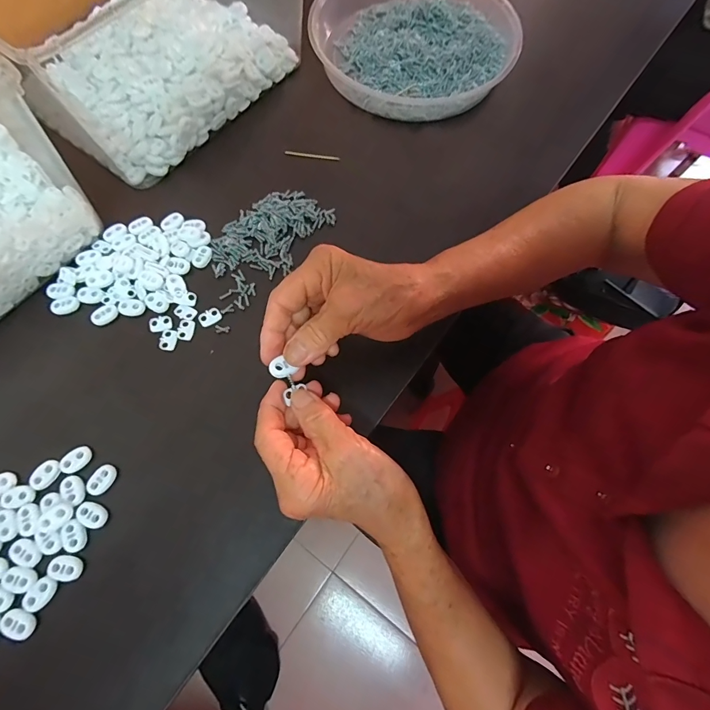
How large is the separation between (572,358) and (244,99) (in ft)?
1.421

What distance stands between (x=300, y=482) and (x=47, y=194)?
0.357m

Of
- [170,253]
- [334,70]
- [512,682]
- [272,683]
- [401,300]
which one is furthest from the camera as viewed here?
[272,683]

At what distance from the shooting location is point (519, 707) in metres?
0.261

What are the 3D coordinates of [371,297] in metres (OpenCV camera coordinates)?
(0.010, -0.036, 0.241)

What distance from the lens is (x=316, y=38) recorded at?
41.1cm

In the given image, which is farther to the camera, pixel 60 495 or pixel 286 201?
pixel 286 201

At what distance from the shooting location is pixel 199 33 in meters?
0.403

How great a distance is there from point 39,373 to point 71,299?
0.224 feet

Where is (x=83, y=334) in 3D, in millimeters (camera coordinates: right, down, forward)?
(-234, -18, 329)

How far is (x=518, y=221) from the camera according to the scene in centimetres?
29.7

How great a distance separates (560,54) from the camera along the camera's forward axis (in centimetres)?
60.7

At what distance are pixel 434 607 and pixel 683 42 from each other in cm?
114.5

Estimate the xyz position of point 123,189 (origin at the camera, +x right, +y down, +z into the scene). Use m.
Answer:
(-0.232, -0.165, 0.382)

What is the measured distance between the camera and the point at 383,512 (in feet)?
0.753

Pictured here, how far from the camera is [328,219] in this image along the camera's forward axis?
37.6 cm

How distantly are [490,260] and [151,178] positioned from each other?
1.128 ft

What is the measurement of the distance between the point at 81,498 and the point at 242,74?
1.409 ft

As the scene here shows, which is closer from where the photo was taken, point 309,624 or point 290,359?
point 290,359

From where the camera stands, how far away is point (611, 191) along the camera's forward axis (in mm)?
297

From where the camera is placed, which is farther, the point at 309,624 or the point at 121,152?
the point at 309,624

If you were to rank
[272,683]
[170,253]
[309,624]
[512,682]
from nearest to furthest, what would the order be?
[512,682], [170,253], [272,683], [309,624]

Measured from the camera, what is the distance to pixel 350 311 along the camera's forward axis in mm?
239
